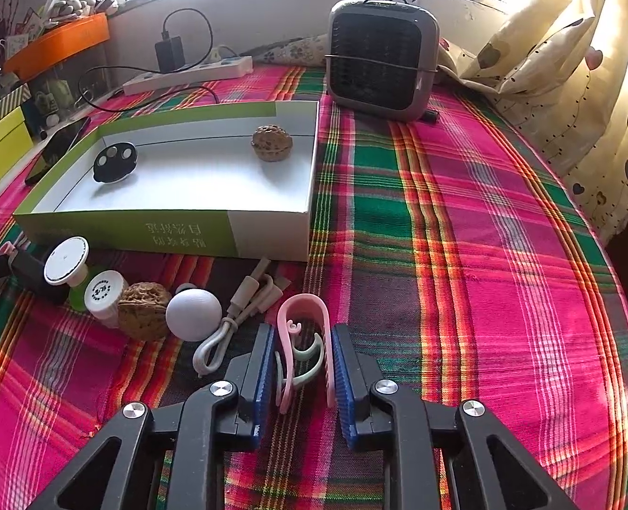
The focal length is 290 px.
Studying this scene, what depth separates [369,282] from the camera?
14.8 centimetres

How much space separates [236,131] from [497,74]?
17.89 inches

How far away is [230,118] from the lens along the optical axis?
23.2 centimetres

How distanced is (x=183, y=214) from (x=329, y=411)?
0.112 m

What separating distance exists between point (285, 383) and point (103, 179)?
9.01 inches

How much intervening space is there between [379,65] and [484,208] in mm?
171

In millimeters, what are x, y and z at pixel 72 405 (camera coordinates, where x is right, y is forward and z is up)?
(-121, 93, -76)

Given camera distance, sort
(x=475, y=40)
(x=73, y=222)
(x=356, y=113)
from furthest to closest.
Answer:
1. (x=475, y=40)
2. (x=356, y=113)
3. (x=73, y=222)

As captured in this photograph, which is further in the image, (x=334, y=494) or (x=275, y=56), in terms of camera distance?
(x=275, y=56)

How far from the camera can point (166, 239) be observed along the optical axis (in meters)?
0.146

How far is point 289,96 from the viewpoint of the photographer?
0.323m

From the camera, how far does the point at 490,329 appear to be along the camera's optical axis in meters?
0.129

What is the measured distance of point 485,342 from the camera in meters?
0.125

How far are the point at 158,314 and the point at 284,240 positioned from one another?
7.0cm

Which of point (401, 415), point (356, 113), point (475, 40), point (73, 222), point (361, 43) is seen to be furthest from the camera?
point (475, 40)

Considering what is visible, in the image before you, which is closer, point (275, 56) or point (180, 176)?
point (180, 176)

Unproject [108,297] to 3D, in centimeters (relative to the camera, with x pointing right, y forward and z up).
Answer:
(-10.2, 11.6, -2.1)

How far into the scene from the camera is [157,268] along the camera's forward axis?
0.498ft

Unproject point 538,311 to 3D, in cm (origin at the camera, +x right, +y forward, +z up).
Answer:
(13.7, 13.5, -3.3)

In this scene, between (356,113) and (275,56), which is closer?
(356,113)

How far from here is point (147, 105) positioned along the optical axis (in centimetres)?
34.8

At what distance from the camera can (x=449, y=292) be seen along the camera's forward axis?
0.145 metres

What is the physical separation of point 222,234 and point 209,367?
6.5 cm
